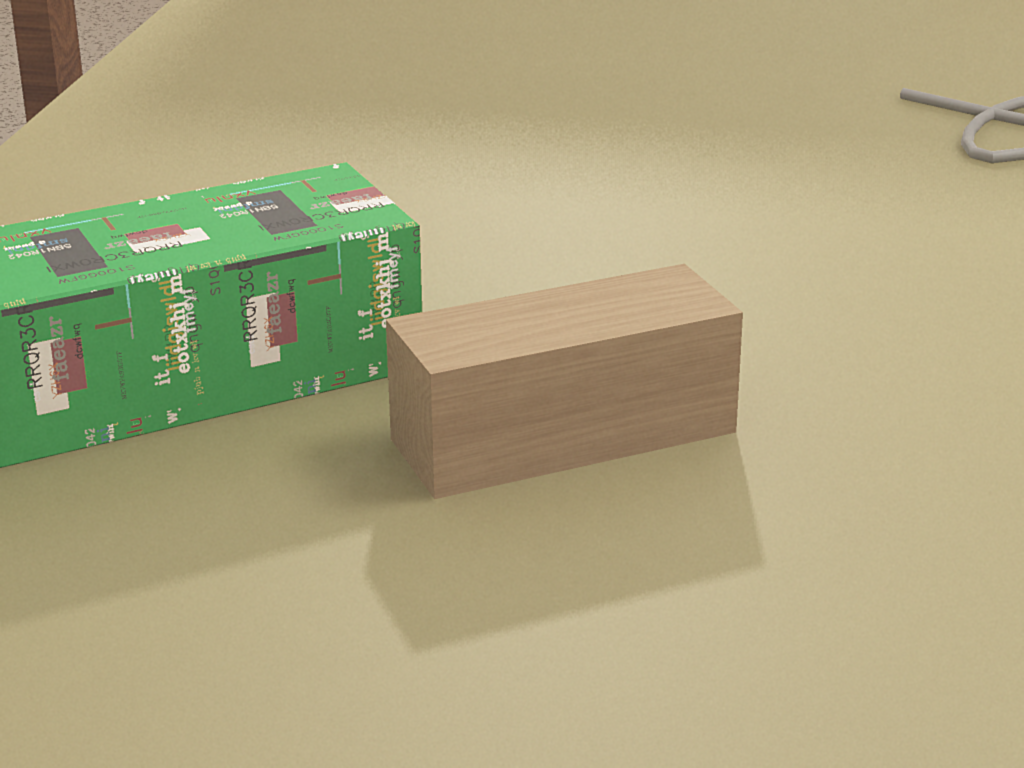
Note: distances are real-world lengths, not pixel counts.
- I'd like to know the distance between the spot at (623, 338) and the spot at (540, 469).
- 0.037 m
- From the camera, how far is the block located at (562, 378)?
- 0.444 m
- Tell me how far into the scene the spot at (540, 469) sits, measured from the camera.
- 0.453 m
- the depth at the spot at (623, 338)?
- 0.446 m
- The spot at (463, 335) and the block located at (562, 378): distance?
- 0.025 m
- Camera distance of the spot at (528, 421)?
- 0.446 m
